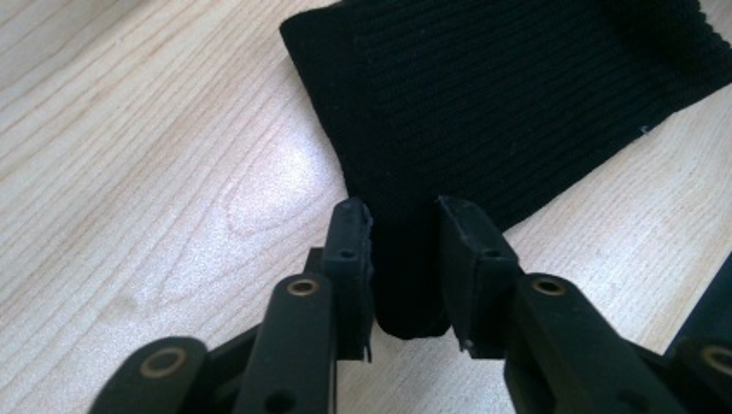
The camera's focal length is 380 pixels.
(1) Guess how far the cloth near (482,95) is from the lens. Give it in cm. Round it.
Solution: 11
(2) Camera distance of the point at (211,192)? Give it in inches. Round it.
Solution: 4
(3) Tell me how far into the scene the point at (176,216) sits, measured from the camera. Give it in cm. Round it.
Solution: 11
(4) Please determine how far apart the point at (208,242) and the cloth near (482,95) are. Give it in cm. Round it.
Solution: 9
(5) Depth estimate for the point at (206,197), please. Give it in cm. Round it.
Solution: 11
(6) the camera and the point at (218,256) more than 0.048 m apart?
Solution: Yes.
